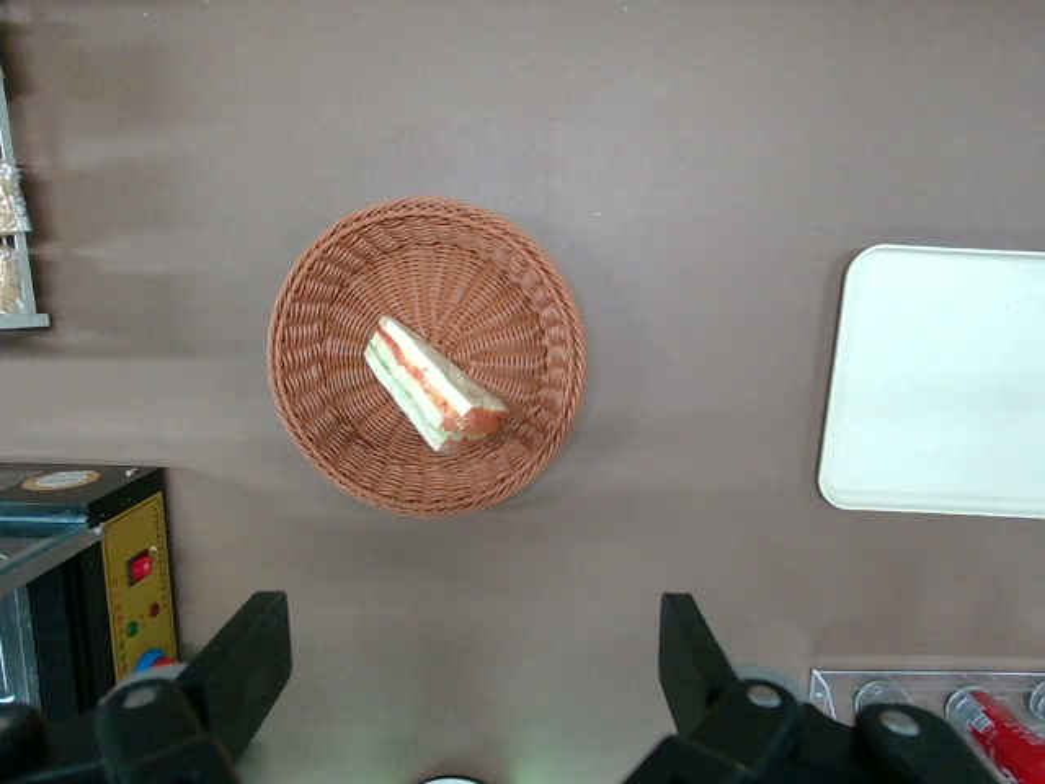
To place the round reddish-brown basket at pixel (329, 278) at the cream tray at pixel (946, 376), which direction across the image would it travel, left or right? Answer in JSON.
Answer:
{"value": "right"}
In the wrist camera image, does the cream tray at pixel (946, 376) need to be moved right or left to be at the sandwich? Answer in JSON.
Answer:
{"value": "left"}
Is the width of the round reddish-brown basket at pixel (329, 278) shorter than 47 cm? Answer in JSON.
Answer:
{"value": true}
